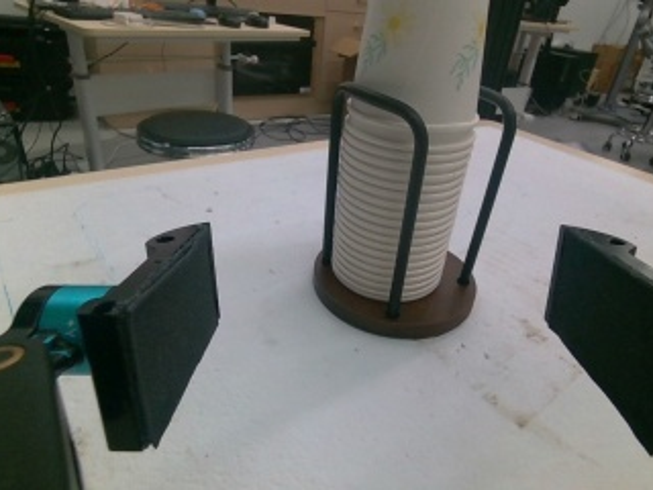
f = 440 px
Does the camera see the spot at pixel (x=562, y=197) from a shorter distance than the spot at pixel (x=296, y=237)? Return JSON.
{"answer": false}
Estimate depth: the spot at pixel (x=103, y=241). In centimeters, please. Return JSON.
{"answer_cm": 31.0}
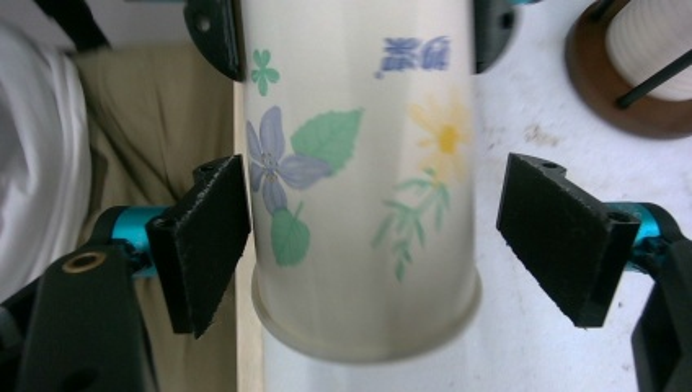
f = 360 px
Does the camera see the spot at pixel (x=645, y=281) from a shorter distance than the spot at pixel (x=589, y=291)? Return JSON.
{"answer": false}
Estimate depth: the spot at pixel (x=554, y=314). In centimeters, please. Return JSON.
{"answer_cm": 19.4}
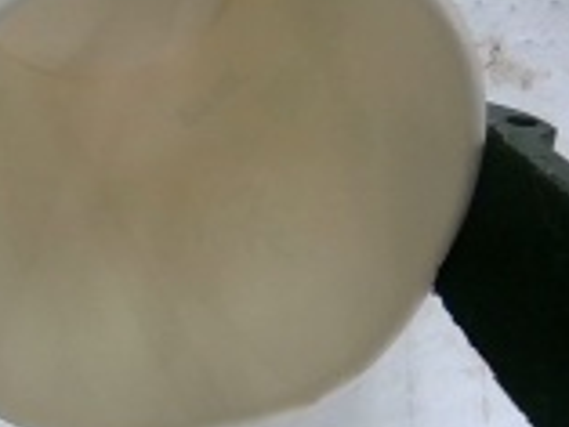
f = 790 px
Does the camera see the spot at pixel (x=538, y=200) from a shorter distance than the spot at pixel (x=349, y=425)? Return JSON.
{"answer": true}
Estimate depth: the spot at pixel (x=559, y=41). In centimeters, please. Return JSON.
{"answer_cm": 26.6}
